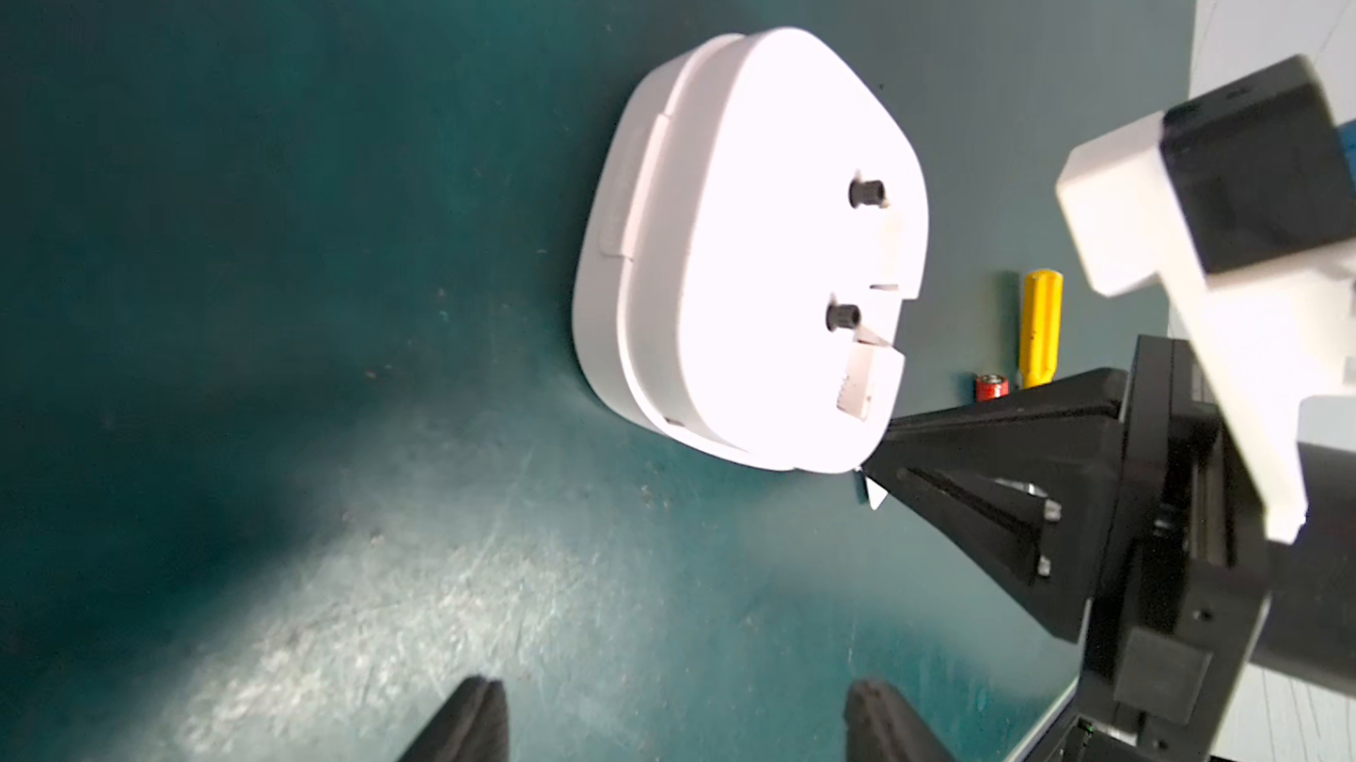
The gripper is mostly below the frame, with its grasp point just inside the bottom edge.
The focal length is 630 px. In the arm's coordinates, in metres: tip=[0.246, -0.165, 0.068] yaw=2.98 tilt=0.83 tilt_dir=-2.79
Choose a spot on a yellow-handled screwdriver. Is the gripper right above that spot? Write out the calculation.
Yellow-handled screwdriver: pixel (1040, 335)
Where the gripper would land: (497, 591)
Error right in the image ≈ 0.298 m
Error up in the image ≈ 0.037 m
Image right, in the arm's axes = (cos(yaw), sin(yaw)) = (cos(2.98), sin(2.98)) = (-0.987, 0.161)
Image up, in the arm's axes = (-sin(yaw), cos(yaw)) = (-0.161, -0.987)
Move = error right · image right + error up · image up = 0.298 · (-0.987, 0.161) + 0.037 · (-0.161, -0.987) = (-0.300, 0.011) m
New position = tip + move = (0.246, -0.165) + (-0.300, 0.011) = (-0.054, -0.154) m
Distance to move = √((-0.300)² + 0.011²) = 0.300 m
Lined up (within 0.02 m)? 0.300 ≥ 0.02, so no
